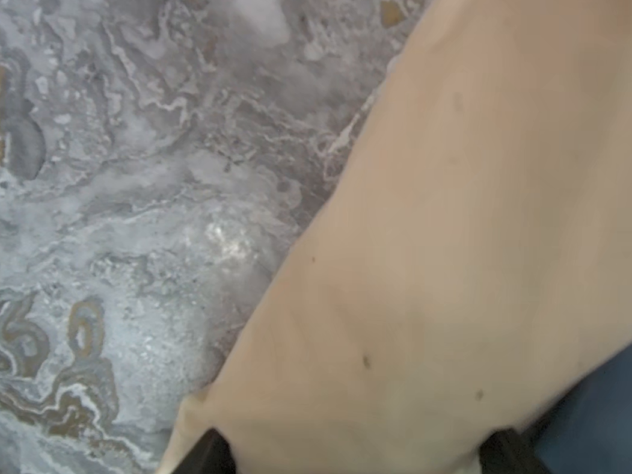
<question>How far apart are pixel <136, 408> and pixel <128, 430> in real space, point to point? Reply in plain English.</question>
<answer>Around 0.8 cm.</answer>
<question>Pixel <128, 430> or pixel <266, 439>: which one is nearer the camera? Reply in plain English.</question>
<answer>Should be pixel <266, 439>.</answer>
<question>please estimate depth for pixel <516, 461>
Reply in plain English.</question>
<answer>Estimated at 7.8 cm.</answer>
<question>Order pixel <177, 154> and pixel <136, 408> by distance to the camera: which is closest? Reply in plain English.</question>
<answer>It's pixel <177, 154>.</answer>
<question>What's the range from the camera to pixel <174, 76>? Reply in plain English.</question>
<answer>It's roughly 9.6 cm from the lens.</answer>
